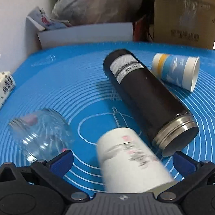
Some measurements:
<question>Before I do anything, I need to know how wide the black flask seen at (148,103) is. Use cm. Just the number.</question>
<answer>5.8</answer>
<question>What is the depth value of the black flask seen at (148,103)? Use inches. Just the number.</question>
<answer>7.1</answer>
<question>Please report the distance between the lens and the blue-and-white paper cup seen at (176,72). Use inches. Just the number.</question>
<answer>10.0</answer>
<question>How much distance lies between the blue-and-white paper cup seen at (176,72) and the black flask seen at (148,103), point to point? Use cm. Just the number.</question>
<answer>11.5</answer>
